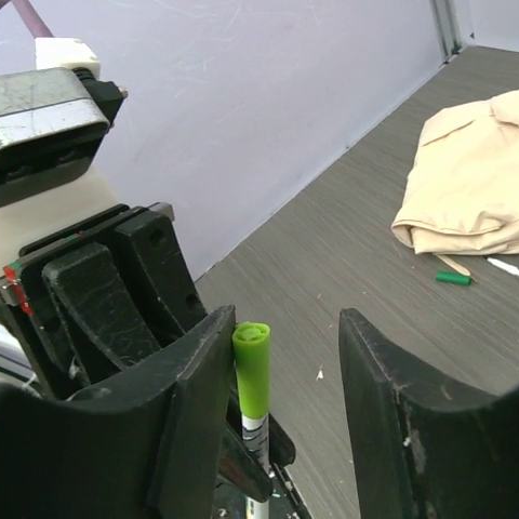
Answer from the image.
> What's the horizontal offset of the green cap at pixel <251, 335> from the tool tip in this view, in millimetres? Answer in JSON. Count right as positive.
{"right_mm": -11}
